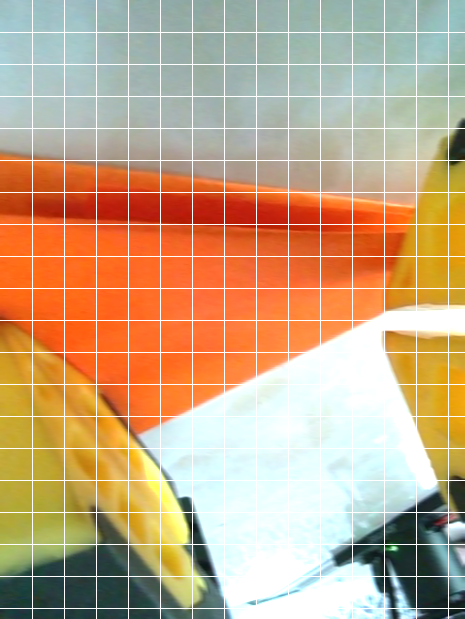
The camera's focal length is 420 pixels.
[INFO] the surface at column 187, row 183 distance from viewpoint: 6.8 centimeters
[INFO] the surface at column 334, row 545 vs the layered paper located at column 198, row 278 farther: The surface at column 334, row 545
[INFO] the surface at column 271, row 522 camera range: 25.8 centimeters
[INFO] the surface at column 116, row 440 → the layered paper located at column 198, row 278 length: 3.7 centimeters
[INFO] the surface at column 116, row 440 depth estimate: 8.6 centimeters
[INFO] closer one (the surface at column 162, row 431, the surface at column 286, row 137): The surface at column 286, row 137
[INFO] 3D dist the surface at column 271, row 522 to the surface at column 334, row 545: 18.4 centimeters
